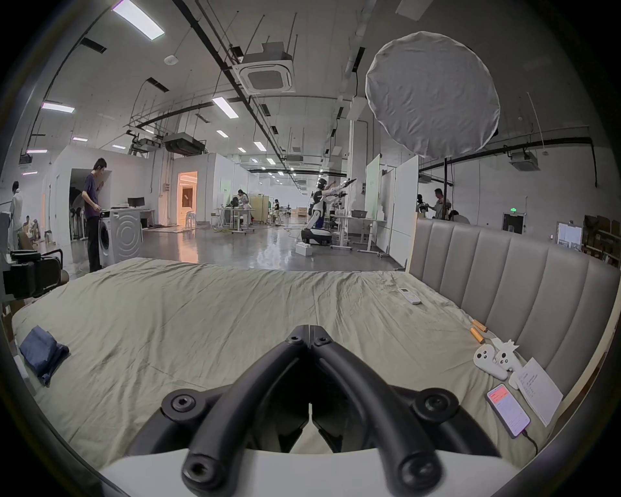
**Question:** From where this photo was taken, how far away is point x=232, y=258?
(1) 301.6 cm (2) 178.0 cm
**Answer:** 1

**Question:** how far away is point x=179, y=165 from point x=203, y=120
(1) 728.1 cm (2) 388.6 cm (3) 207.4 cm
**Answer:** 3

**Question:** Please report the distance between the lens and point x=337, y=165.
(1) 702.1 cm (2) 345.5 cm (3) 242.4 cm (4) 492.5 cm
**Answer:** 1

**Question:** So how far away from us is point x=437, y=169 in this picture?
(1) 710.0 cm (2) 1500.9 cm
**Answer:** 1

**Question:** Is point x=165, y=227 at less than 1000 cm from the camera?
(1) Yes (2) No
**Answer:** 1

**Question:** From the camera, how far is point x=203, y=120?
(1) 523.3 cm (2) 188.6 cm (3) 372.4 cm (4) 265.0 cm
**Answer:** 1

